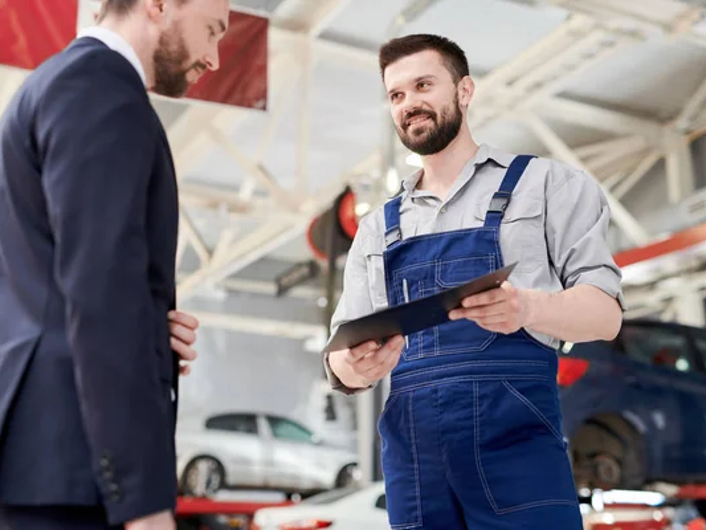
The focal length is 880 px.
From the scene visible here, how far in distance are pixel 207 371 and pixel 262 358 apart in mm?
1430

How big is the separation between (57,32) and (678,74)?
8.17 metres

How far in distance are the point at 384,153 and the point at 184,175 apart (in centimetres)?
598

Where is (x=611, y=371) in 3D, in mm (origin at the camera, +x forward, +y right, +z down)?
(6341, 1855, 766)

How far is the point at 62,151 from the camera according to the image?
3.67 ft

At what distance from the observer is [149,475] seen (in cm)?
106

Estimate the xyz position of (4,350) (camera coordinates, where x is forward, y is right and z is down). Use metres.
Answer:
(1.15, -0.45, 0.11)

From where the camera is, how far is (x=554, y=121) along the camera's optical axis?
11.7 m

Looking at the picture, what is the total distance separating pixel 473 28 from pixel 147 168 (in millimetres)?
8426

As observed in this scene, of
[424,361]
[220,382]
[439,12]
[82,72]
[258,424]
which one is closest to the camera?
[82,72]

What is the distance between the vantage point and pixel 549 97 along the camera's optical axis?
425 inches

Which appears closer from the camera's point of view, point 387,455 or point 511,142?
point 387,455

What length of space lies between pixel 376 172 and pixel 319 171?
6.22 feet

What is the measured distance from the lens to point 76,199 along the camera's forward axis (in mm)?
1093

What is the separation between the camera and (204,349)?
18.5 m

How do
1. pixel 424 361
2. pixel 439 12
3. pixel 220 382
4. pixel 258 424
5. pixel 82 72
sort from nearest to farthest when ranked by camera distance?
pixel 82 72 → pixel 424 361 → pixel 439 12 → pixel 258 424 → pixel 220 382

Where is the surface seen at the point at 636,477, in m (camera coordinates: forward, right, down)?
(6.41, 2.06, 1.54)

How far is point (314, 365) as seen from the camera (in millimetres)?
19885

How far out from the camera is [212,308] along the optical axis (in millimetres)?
18699

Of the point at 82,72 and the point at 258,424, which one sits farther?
the point at 258,424

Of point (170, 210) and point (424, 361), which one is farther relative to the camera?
point (424, 361)

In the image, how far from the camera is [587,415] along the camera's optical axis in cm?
624

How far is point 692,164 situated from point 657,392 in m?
6.75
